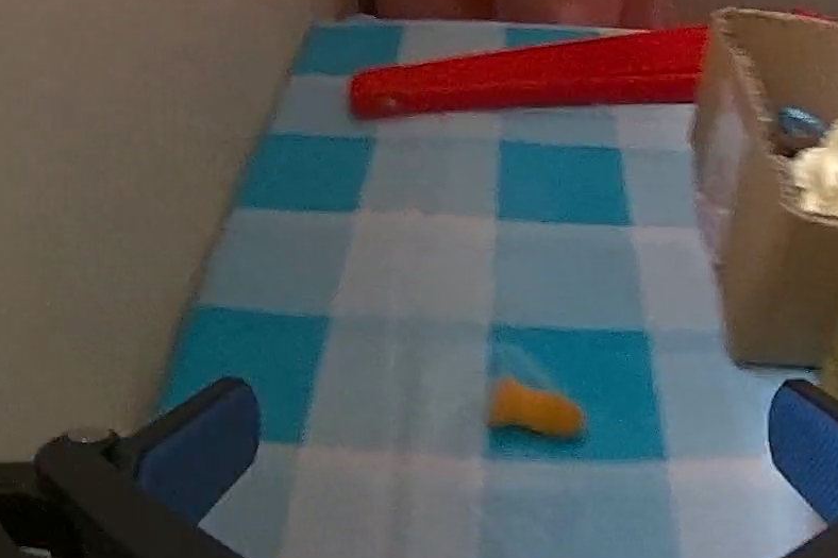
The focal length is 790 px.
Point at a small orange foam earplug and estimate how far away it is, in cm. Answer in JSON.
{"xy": [514, 403], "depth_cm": 22.9}
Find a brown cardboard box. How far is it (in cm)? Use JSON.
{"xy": [791, 273], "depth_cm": 22.4}
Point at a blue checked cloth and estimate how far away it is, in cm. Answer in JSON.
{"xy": [402, 264], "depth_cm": 28.9}
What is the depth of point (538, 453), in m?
0.227
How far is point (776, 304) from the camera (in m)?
0.233
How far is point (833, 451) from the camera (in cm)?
11.0
